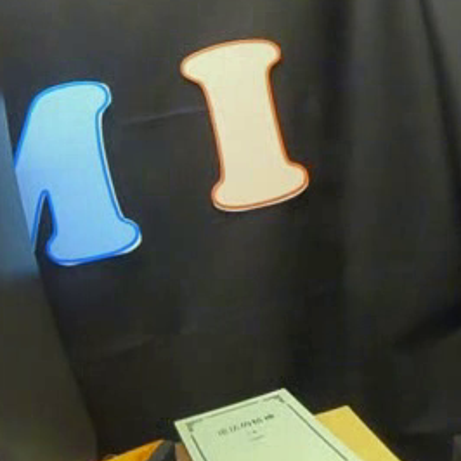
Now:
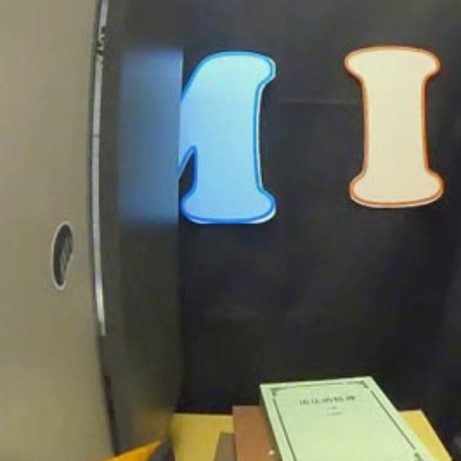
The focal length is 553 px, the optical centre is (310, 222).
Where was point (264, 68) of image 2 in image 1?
[98, 94]
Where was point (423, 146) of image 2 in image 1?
[279, 138]
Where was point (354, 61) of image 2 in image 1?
[190, 66]
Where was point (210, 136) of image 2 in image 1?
[56, 175]
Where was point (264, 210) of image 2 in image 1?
[130, 238]
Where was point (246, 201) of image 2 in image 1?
[110, 233]
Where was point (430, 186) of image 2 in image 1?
[295, 177]
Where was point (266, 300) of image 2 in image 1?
[160, 328]
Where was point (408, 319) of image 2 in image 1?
[307, 311]
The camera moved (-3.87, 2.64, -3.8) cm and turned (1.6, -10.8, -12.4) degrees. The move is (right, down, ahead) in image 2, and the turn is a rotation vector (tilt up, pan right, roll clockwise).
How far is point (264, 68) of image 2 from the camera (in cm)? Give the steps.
Same point in image 1: (98, 94)
Lens distortion: too large to triangulate
Depth: about 81.4 cm
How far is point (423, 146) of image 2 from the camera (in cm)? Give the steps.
Same point in image 1: (279, 138)
Lens distortion: too large to triangulate
Depth: about 87.1 cm
